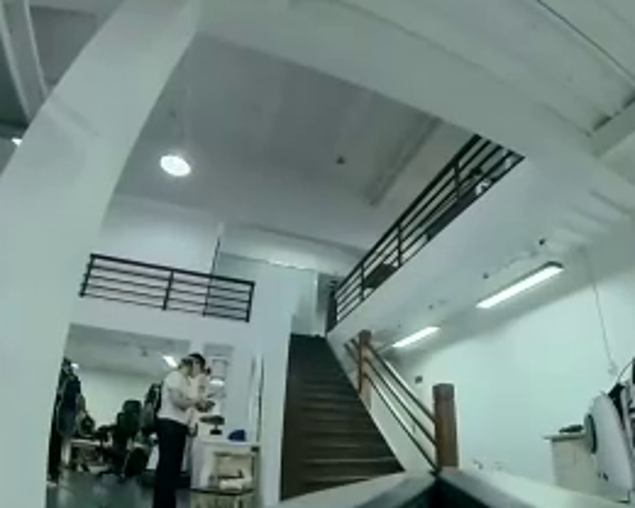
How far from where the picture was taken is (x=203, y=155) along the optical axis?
572.3 centimetres

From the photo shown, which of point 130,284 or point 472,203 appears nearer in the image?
point 472,203

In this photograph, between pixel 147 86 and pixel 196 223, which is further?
pixel 196 223

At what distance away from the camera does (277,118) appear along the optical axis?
5014 mm

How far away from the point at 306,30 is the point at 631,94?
178.9 cm

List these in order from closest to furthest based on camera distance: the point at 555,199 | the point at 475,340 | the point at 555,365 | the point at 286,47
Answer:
the point at 286,47
the point at 555,199
the point at 555,365
the point at 475,340

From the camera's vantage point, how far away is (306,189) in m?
6.271

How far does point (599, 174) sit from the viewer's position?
1864mm

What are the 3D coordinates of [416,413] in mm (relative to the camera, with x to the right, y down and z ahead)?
(914, 1565, 3278)

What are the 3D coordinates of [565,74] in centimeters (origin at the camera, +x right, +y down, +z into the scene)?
(124.6, -100.7, 157.9)

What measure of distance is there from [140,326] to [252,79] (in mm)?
3842

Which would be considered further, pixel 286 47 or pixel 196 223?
pixel 196 223

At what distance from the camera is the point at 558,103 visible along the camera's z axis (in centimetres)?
174.8

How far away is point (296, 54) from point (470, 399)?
396.8 cm

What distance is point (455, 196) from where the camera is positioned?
3506mm

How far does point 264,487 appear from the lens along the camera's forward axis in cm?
231.3

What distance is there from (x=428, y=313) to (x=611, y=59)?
3.654m

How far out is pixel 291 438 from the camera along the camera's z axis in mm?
2561

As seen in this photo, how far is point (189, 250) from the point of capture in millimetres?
6286

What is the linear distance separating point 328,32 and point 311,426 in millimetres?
3331

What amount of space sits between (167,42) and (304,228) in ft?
15.975

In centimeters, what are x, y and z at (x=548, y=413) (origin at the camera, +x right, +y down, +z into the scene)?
(215.4, 154.2, 284.0)

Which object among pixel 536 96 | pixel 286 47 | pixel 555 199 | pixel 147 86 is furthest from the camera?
pixel 555 199
